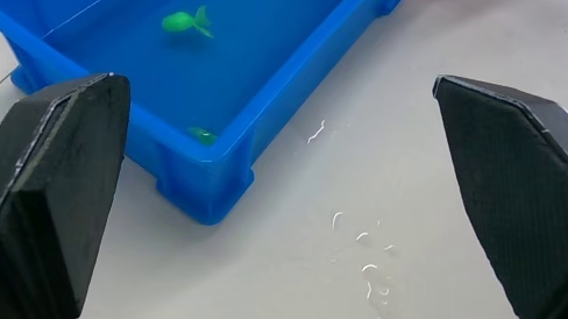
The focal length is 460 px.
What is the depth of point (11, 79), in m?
0.262
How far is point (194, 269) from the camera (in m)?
0.205
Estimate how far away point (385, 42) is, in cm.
32.4
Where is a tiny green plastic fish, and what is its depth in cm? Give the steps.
Location: (179, 21)
Endpoints: (169, 31), (209, 21)
Size in the image = sqrt((209 - 169)**2 + (31 - 21)**2) = 41 px
Actual size ~ 2.8 cm
Depth = focal length * actual size / size in the image = 460 * 2.8 / 41 = 31.4 cm
